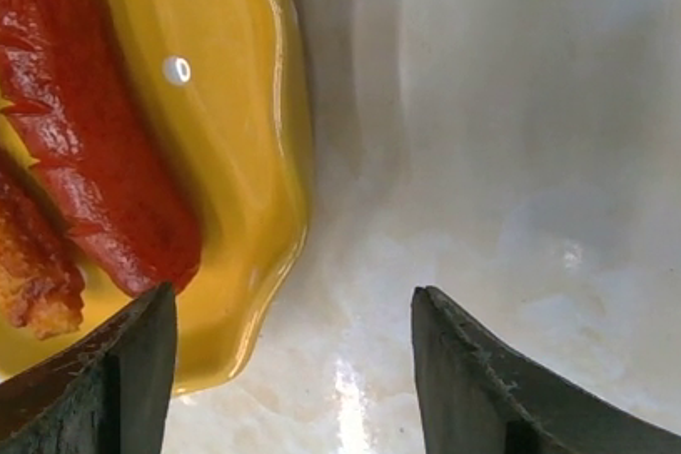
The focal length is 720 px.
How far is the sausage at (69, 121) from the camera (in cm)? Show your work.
Physical size ≈ 2.9 cm
Edge pixels: (22, 141), (133, 95)
Size in the image = √((133 - 22)² + (141 - 95)²) = 120 px
Depth = focal length × physical size / size in the image = 720 × 2.9 / 120 = 17.4 cm
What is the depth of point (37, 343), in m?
0.24
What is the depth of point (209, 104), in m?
0.17
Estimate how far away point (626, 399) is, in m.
0.17
